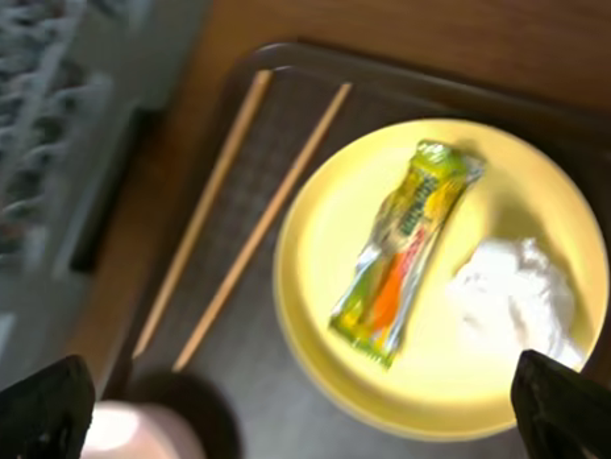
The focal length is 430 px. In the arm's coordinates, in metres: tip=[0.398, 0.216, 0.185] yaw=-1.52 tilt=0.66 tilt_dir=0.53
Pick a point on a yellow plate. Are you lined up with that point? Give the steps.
Yellow plate: pixel (436, 400)
Spot straight below the gripper: (393, 334)
Gap right in the picture ≈ 0.023 m
Gap up in the picture ≈ -0.038 m
Picture right, in the arm's axes = (cos(yaw), sin(yaw)) = (cos(-1.52), sin(-1.52)) = (0.051, -0.999)
Picture up, in the arm's axes = (-sin(yaw), cos(yaw)) = (0.999, 0.051)
Move = gap right × picture right + gap up × picture up = 0.023 × (0.051, -0.999) + (-0.038) × (0.999, 0.051) = (-0.037, -0.025) m
Target = tip + move = (0.398, 0.216) + (-0.037, -0.025) = (0.361, 0.191) m
Distance to move = √((-0.037)² + (-0.025)²) = 0.045 m
Lined up (within 0.02 m)? 0.045 ≥ 0.02, so no
